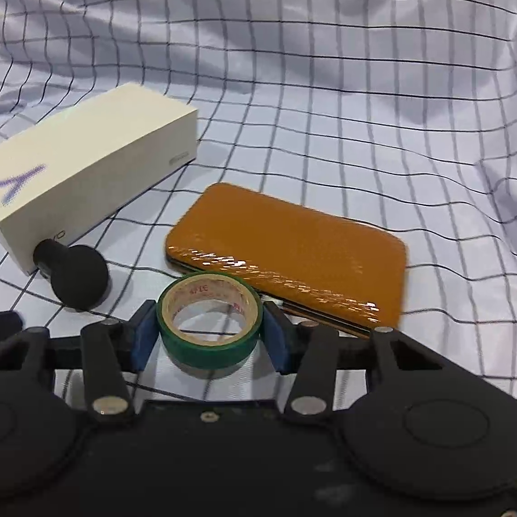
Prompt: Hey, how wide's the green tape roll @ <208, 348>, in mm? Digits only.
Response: 40

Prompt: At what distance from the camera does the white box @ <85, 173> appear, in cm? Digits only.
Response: 21.6

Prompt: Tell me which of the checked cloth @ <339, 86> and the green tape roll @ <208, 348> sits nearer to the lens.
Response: green tape roll

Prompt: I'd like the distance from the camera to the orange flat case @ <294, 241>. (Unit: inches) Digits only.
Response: 8.2

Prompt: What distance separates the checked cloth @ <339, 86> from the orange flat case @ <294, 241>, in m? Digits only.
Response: 0.250

